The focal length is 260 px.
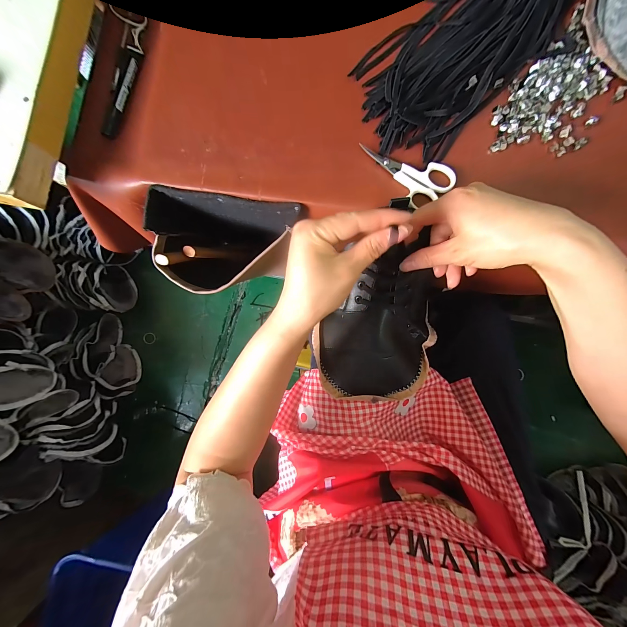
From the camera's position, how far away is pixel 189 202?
36.4cm

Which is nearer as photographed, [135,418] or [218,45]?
[218,45]

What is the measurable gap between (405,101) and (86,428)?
1181mm

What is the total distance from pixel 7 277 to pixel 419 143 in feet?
4.211

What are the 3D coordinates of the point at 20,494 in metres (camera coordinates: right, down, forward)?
(-0.836, 0.516, 0.752)

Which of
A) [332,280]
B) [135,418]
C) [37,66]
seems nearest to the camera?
[332,280]

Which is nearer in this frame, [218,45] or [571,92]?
[571,92]

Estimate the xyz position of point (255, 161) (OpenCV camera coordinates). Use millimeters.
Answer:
(-73, -190, 330)

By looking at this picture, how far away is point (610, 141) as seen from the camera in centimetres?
29.7

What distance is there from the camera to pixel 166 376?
1.089 meters

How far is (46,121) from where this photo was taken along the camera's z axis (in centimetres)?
33.2

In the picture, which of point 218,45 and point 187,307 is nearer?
point 218,45

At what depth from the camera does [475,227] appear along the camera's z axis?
0.211 metres

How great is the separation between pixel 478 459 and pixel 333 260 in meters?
0.343

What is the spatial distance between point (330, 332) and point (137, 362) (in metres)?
1.026

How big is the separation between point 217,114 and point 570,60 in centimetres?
41.9

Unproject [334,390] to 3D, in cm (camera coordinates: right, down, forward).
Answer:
(2.7, 9.8, 33.6)

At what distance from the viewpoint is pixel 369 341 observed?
0.337 metres

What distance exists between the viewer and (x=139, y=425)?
41.23 inches

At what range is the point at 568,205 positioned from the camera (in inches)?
11.95

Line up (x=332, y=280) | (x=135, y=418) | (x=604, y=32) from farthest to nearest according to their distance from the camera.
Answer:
(x=135, y=418)
(x=604, y=32)
(x=332, y=280)

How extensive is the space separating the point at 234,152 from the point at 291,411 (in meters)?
0.375

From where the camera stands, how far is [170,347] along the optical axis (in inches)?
42.97
